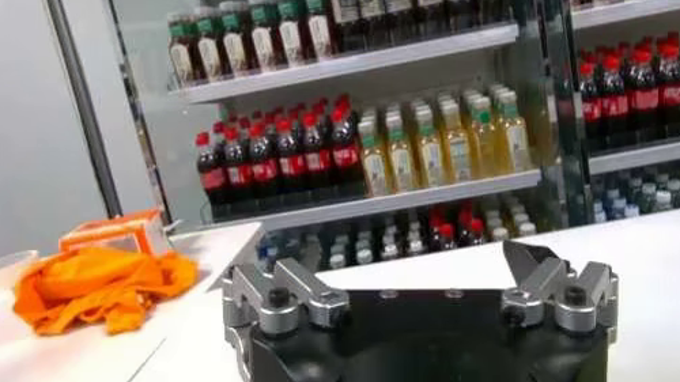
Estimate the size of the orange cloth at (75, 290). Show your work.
Real size ≈ 23.0 cm
Opposite edges: (15, 290), (185, 290)
Size in pixels = 185 - 15 = 170 px
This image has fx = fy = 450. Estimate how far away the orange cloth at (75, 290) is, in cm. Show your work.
Depth = focal length * real size / size in pixels = 450 * 23.0 / 170 = 60.9 cm
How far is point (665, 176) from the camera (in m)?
1.229
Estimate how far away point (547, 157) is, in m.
1.041
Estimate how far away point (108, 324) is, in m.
0.588
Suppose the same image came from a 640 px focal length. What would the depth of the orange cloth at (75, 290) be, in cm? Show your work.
Depth = focal length * real size / size in pixels = 640 * 23.0 / 170 = 86.6 cm
